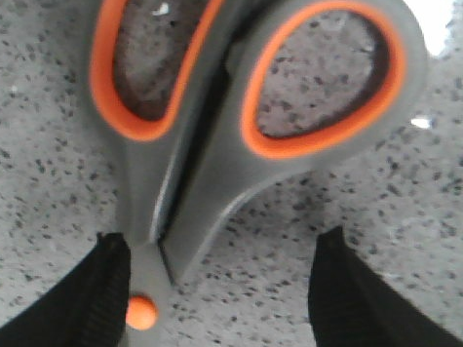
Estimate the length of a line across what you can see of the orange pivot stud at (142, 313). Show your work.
Actual span ~ 1.1 cm
Edges: (139, 330), (146, 295)
Span in the image = sqrt((146 - 139)**2 + (330 - 295)**2) = 36 px
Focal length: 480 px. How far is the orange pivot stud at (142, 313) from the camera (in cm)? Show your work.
Distance from the camera = focal length * actual span / span in the image = 480 * 1.1 / 36 = 14.7 cm
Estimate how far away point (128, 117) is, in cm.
11.8
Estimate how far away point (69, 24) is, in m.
0.12
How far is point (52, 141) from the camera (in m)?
0.13
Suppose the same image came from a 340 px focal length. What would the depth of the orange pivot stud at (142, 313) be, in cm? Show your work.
Distance from the camera = focal length * actual span / span in the image = 340 * 1.1 / 36 = 10.4 cm
